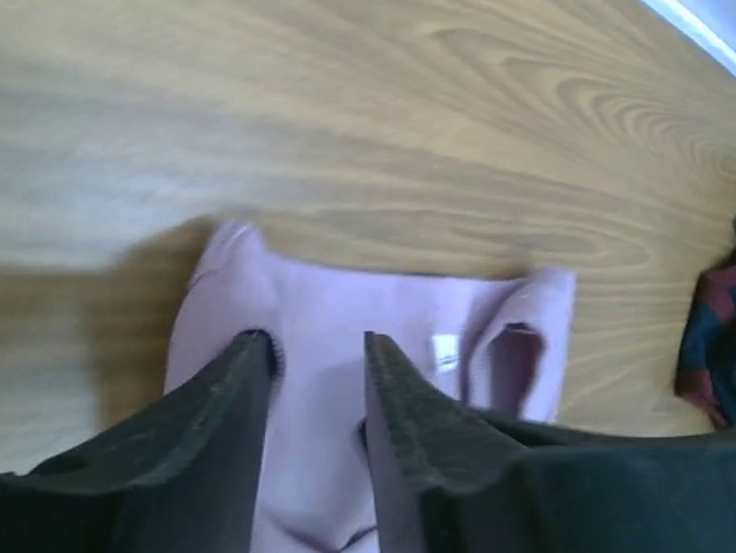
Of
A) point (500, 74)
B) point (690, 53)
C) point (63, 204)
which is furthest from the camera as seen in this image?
point (690, 53)

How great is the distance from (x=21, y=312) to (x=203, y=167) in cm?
6.3

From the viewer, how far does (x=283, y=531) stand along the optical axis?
0.701 ft

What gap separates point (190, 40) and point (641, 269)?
32.5cm

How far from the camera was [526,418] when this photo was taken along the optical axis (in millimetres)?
90

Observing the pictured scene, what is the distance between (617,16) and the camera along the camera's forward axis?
33.4cm

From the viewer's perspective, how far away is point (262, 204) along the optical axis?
197 millimetres

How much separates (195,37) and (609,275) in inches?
11.07

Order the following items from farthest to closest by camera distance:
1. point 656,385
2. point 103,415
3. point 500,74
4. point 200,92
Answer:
point 656,385, point 500,74, point 200,92, point 103,415

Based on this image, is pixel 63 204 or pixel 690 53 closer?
pixel 63 204

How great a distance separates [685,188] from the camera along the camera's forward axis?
43.0 cm

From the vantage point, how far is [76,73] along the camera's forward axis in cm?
15.3

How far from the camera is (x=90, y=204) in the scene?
0.160 m

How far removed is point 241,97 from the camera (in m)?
0.186

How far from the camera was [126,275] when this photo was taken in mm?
170

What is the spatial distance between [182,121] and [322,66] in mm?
55

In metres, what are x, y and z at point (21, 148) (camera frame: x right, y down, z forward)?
(-0.083, -0.031, 0.147)

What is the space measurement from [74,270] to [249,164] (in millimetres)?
61

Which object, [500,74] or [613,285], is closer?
[500,74]

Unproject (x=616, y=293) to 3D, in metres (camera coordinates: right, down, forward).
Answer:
(0.148, 0.010, 0.381)

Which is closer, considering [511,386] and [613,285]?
[511,386]

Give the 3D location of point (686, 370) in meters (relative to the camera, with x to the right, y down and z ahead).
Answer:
(0.232, 0.068, 0.465)

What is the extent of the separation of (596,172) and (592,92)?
0.140 ft
